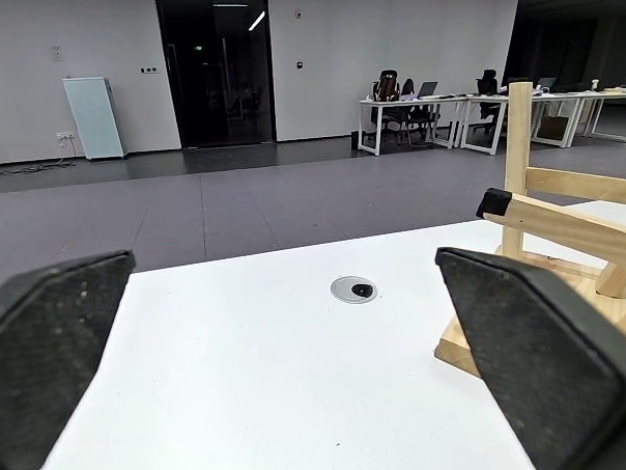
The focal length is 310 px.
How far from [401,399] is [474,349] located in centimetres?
22.1

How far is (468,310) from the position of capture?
0.265 ft

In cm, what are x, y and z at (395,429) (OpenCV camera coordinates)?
(6.5, 15.4, 24.2)

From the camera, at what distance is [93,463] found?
0.221 metres

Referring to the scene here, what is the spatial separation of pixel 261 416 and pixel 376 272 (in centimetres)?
27.9

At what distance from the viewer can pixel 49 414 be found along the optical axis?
5.8 cm

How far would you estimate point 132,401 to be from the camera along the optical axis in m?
0.271

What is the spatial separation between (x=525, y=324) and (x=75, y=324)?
9.6cm

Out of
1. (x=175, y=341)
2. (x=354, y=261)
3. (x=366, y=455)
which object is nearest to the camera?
(x=366, y=455)

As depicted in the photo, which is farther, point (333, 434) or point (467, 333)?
point (333, 434)

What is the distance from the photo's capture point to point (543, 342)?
0.185 feet

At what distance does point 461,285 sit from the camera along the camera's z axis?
8.4 cm

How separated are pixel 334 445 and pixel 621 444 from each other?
0.232 metres

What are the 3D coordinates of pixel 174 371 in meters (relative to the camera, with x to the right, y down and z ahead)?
(-0.138, 0.136, 0.303)

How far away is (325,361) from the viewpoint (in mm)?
311

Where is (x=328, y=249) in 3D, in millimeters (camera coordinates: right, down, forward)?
(26, 26, 550)

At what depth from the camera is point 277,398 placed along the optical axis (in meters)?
0.271

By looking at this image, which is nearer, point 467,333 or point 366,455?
point 467,333

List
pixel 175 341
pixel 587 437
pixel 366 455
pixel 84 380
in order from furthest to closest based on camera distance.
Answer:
pixel 175 341, pixel 366 455, pixel 84 380, pixel 587 437

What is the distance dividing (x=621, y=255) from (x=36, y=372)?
0.301 m

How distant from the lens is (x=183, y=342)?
343mm

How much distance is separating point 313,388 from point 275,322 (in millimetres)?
109

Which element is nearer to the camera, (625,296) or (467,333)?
(467,333)
